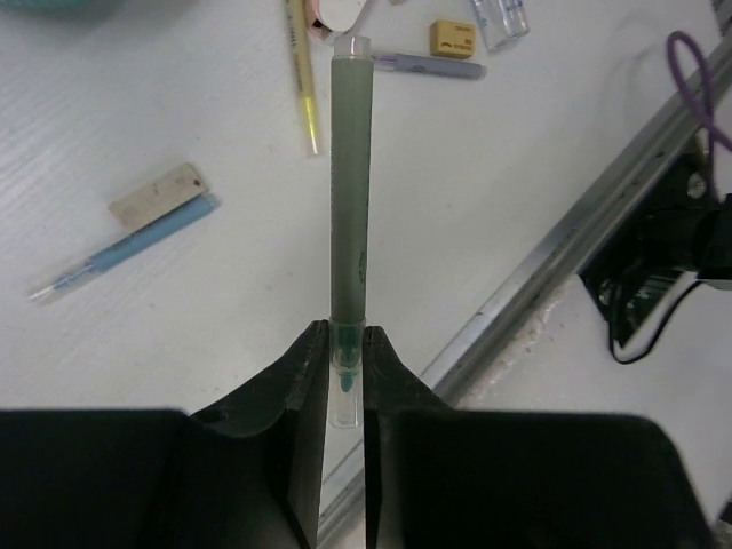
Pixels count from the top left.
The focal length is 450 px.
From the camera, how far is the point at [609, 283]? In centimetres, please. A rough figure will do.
Close to 45 cm.

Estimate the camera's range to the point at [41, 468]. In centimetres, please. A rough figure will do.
The depth is 3 cm.

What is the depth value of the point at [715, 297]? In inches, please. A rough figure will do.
It's 21 in away.

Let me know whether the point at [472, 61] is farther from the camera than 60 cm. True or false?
False.

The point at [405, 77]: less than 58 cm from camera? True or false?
True.

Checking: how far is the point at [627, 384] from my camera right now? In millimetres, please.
Its depth is about 502 mm.

